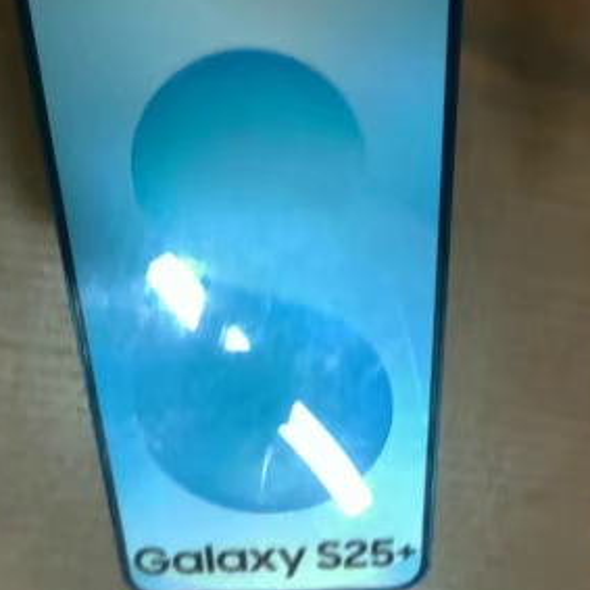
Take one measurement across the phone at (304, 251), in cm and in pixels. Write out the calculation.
True size ≈ 7.5 cm
Edges: (63, 251), (447, 251)
Apparent size = 447 - 63 = 384 px
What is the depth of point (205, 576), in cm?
16.6
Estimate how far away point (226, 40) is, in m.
0.12
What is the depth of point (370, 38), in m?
0.12
